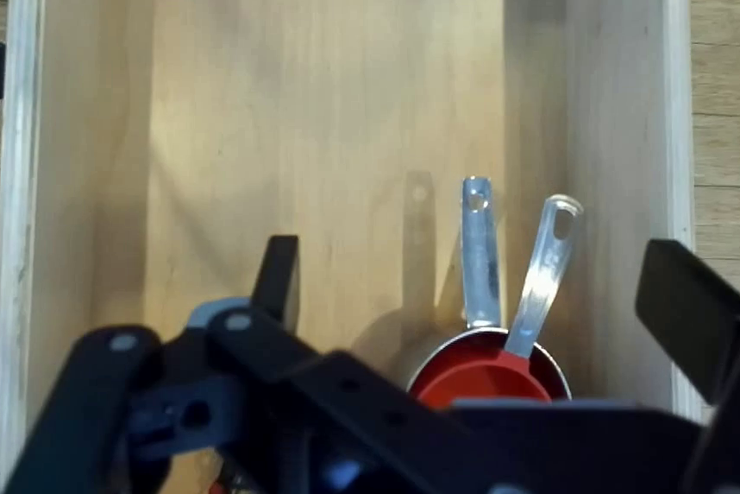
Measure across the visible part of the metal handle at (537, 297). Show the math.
Real size ≈ 7.7 cm
Opposite edges: (521, 357), (567, 196)
Apparent size = sqrt((567 - 521)^2 + (357 - 196)^2) = 167 px
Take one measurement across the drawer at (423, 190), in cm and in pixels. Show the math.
Real size ≈ 26.2 cm
Opposite edges: (0, 190), (691, 190)
Apparent size = 691 - 0 = 691 px
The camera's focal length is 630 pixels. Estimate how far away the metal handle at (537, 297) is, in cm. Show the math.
Distance from the camera = focal length * real size / apparent size = 630 * 7.7 / 167 = 29.0 cm
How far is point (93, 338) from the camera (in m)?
0.106
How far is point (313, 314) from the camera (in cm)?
32.1
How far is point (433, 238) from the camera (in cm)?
33.1
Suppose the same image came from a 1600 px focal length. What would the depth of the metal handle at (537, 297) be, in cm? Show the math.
Distance from the camera = focal length * real size / apparent size = 1600 * 7.7 / 167 = 73.8 cm
